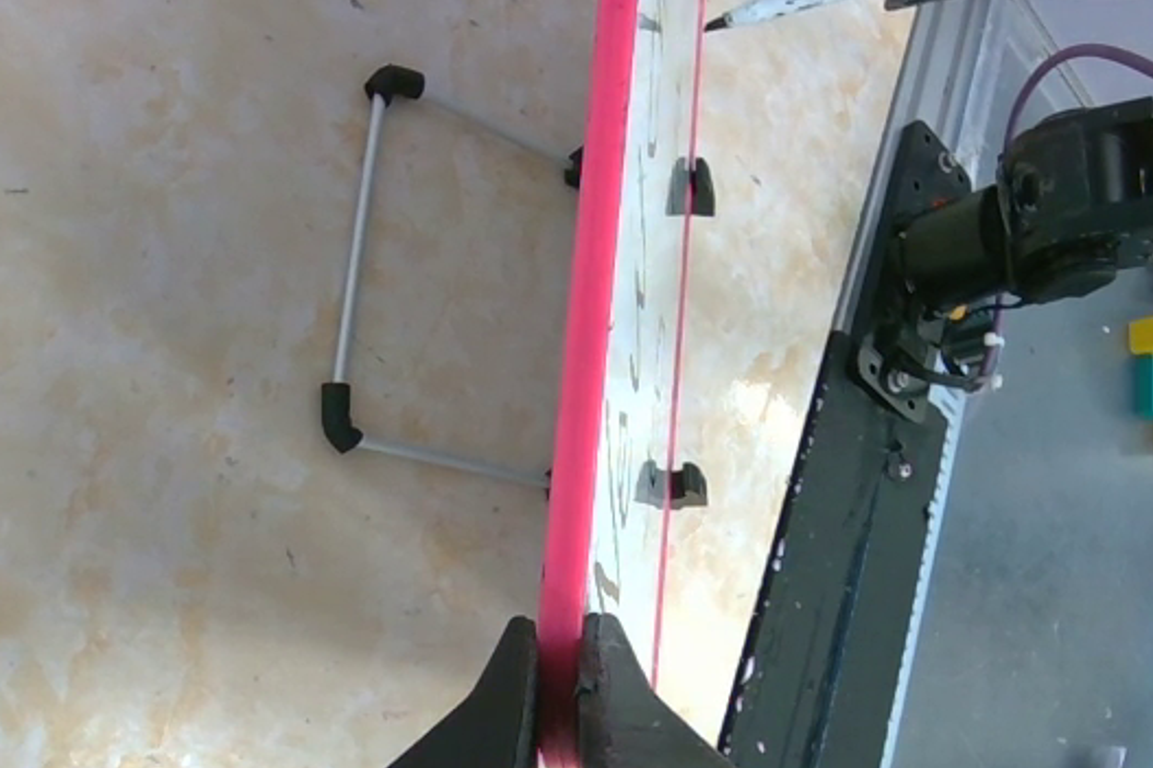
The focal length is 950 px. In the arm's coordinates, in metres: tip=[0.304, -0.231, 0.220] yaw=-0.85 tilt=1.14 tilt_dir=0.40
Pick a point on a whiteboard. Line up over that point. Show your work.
Whiteboard: at (585, 320)
Where the gripper would land: (212, 657)
Gap right in the image ≈ -0.008 m (as if seen from straight overhead; perspective puts the point's pixel right of the landing spot)
Gap up in the image ≈ 0.046 m
Image right, in the arm's axes = (cos(yaw), sin(yaw)) = (cos(-0.85), sin(-0.85)) = (0.660, -0.751)
Image up, in the arm's axes = (-sin(yaw), cos(yaw)) = (0.751, 0.660)
Move = gap right × image right + gap up × image up = -0.008 × (0.660, -0.751) + 0.046 × (0.751, 0.660) = (0.029, 0.036) m
Goal = tip + move = (0.304, -0.231) + (0.029, 0.036) = (0.333, -0.195) m
Length of the move = √(0.029² + 0.036²) = 0.046 m
Already lined up (within 0.02 m)? 0.046 ≥ 0.02, so no
